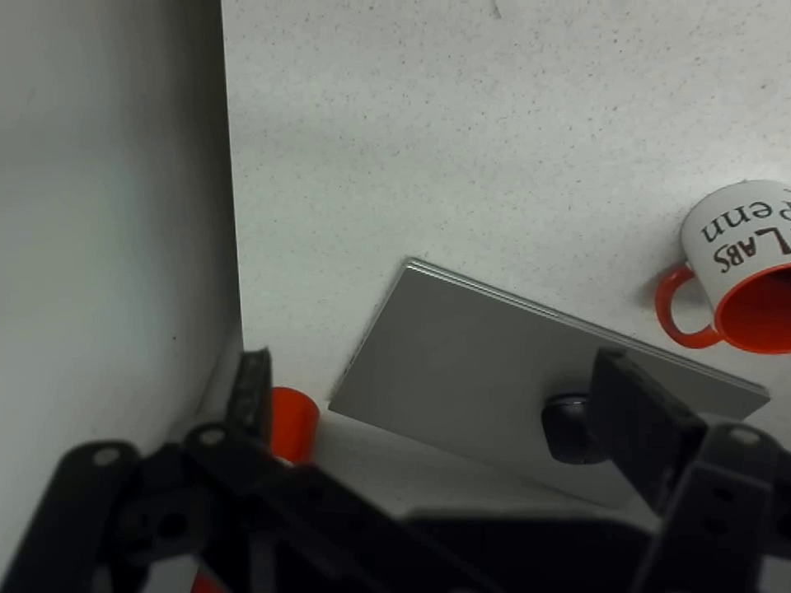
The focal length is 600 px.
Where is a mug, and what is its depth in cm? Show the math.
Position in the image: (751, 235)
Edge pixels: (746, 181), (746, 351)
Apparent span = 351 - 181 = 170 px
Actual span ~ 12.4 cm
Depth = focal length * actual span / apparent span = 600 * 12.4 / 170 = 43.8 cm
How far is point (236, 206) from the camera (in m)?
0.556
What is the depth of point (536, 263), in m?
0.535
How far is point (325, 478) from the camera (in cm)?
9.6
